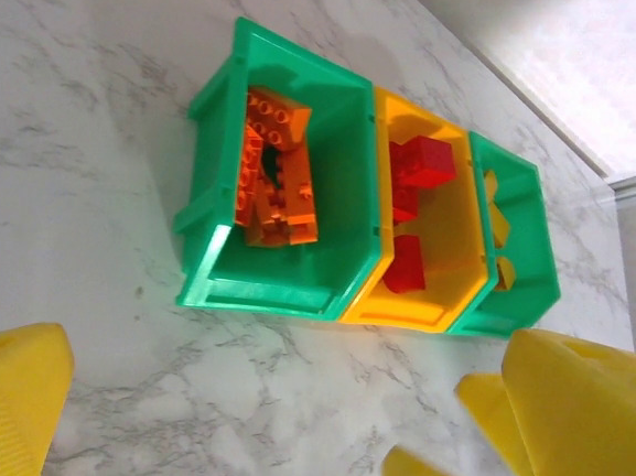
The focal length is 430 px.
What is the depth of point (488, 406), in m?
0.219
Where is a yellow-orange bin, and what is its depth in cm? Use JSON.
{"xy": [449, 225], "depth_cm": 38.1}
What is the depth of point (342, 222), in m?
0.316
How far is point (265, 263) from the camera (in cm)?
32.7
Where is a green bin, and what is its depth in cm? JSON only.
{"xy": [351, 242], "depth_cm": 30.2}
